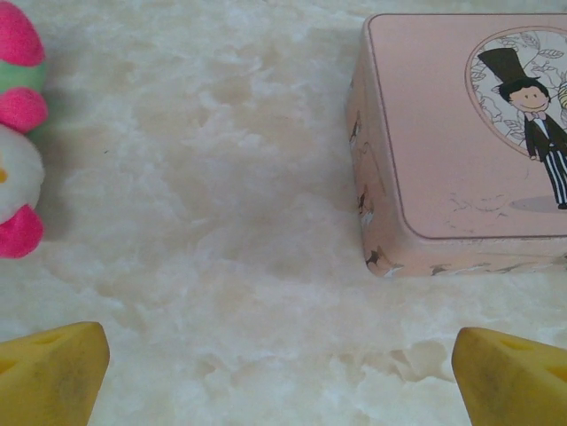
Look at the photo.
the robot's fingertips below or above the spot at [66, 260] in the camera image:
below
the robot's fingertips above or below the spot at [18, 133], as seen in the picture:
below
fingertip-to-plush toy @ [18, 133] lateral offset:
left 19.4 centimetres
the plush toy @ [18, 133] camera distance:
25.5 centimetres
